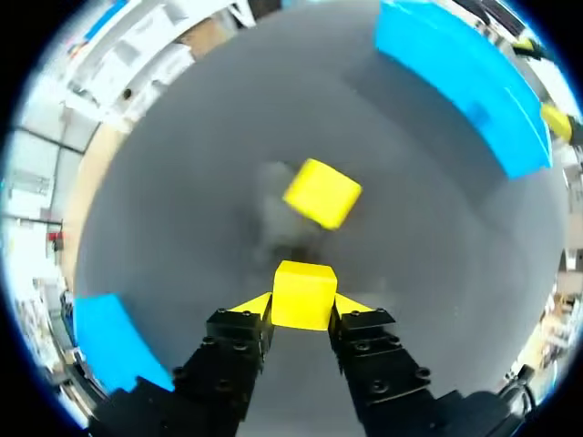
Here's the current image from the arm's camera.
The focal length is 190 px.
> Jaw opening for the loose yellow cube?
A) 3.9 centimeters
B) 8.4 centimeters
A
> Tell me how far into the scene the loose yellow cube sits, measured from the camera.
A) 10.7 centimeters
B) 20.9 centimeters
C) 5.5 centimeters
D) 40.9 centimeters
A
